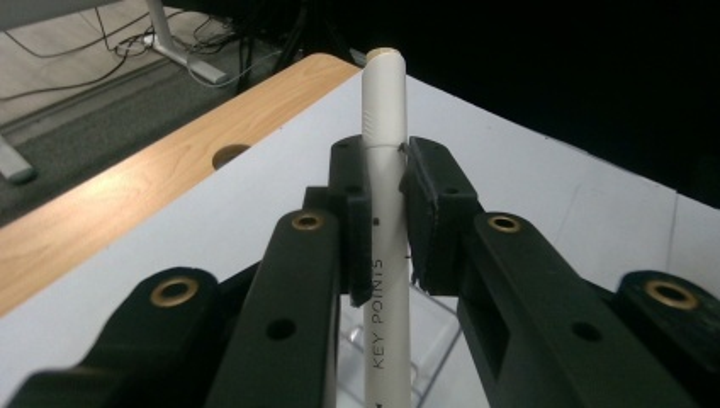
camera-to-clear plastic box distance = 27.3 centimetres.
